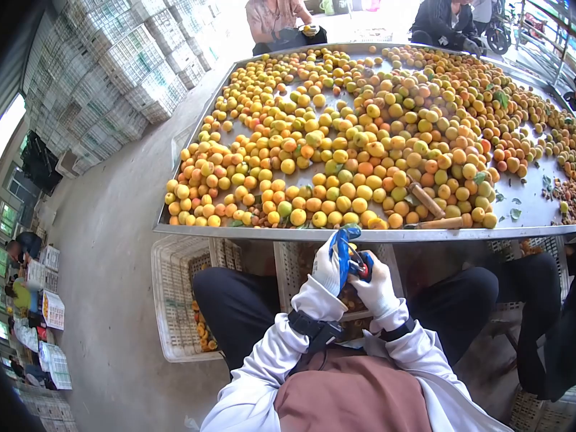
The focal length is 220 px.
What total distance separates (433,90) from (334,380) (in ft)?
2.665

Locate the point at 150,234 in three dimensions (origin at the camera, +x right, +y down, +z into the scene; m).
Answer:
(-0.907, 0.122, 1.250)

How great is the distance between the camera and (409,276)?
2.444 feet

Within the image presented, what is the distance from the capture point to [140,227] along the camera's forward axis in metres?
1.296

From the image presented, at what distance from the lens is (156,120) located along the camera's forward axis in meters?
1.844

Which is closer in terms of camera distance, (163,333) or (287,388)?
(287,388)

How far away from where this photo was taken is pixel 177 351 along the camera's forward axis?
2.299ft

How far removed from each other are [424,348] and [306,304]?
241mm

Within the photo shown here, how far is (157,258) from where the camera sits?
85.6 centimetres

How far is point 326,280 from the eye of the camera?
1.159ft

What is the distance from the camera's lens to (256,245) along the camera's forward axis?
3.212ft

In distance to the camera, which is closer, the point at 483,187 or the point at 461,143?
the point at 483,187

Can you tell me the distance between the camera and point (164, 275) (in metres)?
0.855

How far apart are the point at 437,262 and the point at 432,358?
59.2 cm

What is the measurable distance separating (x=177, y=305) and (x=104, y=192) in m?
1.878

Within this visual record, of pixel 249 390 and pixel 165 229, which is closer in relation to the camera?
pixel 249 390

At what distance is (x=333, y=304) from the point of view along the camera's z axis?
35.2 cm

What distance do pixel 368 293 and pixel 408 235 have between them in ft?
0.537

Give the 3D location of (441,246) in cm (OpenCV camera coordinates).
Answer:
(63.1, 12.9, 74.9)

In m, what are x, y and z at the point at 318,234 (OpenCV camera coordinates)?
(0.070, 0.042, 0.505)

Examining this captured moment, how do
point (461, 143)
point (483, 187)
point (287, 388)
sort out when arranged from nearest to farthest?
point (287, 388), point (483, 187), point (461, 143)

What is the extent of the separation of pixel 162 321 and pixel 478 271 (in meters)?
1.039

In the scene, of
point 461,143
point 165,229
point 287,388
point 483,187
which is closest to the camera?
point 287,388
